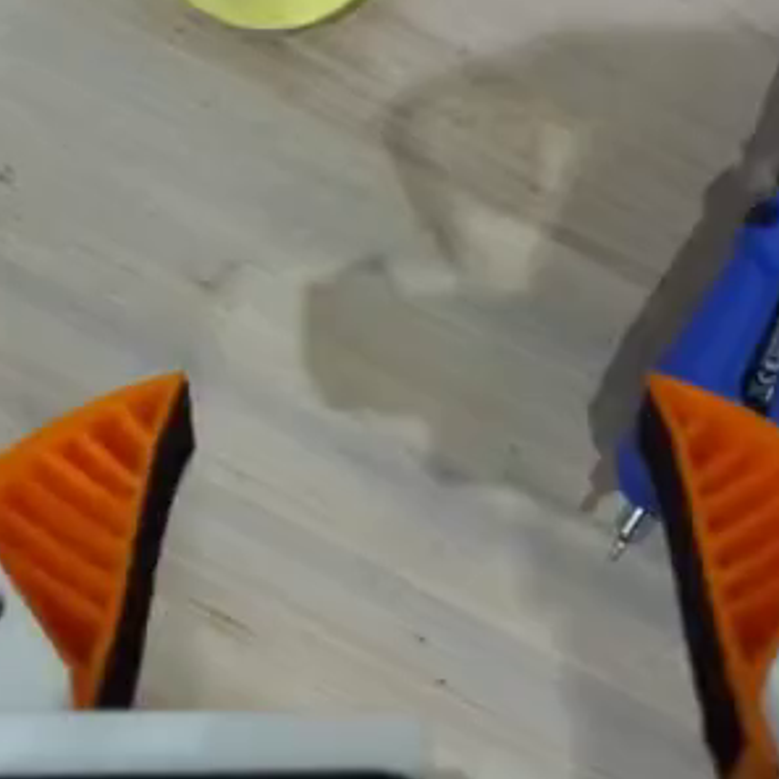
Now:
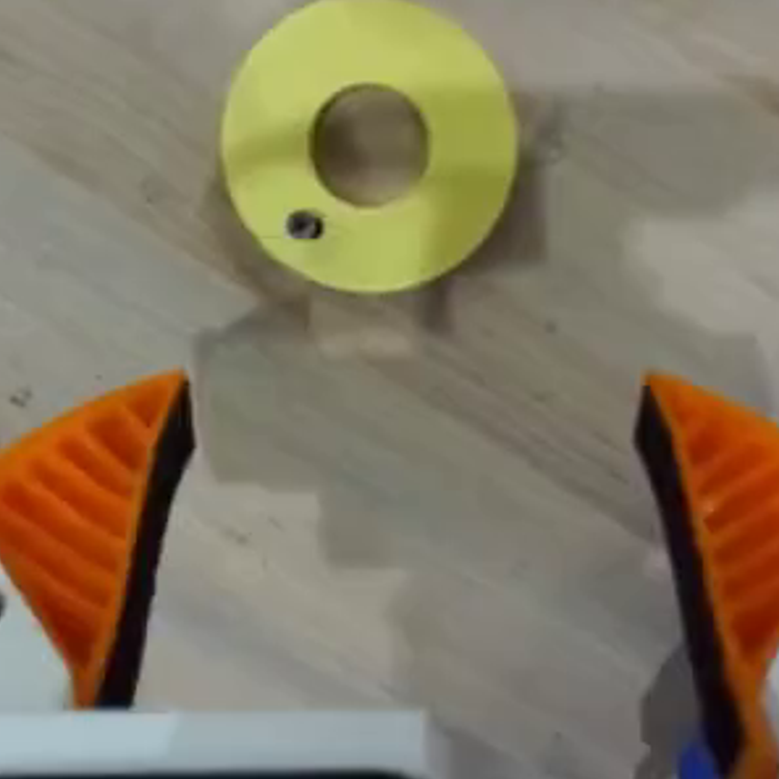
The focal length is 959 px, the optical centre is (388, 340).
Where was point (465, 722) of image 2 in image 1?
[431, 449]
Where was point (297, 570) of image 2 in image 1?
[261, 310]
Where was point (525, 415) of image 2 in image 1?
[449, 141]
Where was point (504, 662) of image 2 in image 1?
[459, 381]
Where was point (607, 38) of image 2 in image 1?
out of view
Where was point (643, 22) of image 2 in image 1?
out of view
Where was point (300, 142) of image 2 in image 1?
out of view
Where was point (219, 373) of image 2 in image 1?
[168, 132]
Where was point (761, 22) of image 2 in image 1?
out of view
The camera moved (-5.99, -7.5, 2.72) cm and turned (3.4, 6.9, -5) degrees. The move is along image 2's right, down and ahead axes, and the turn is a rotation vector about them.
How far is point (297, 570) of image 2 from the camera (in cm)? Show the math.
Same point in image 1: (261, 310)
Lens distortion: small
Without the rotation = (261, 310) rotated by (-3.4, -6.9, 5) degrees = (142, 351)
Disparity in y = 351 - 570 = -219 px
Pixels from centre = 351 - 340 = 11 px
Depth = (focal length × move down - pixels from centre × move ahead) / disparity = (959 × (-7.5) - 11 × 2.72) / (-219) = (-7192.5 - 29.92) / (-219) = -7222.42 / (-219) = 33.0 cm
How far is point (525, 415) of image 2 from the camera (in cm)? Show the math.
Same point in image 1: (449, 141)
Lens distortion: small
Without the rotation = (449, 141) rotated by (-3.4, -6.9, 5) degrees = (348, 201)
Disparity in y = 201 - 415 = -214 px
Pixels from centre = 201 - 340 = -139 px
Depth = (focal length × move down - pixels from centre × move ahead) / disparity = (959 × (-7.5) - (-139) × 2.72) / (-214) = (-7192.5 - (-378.08)) / (-214) = -6814.42 / (-214) = 31.8 cm
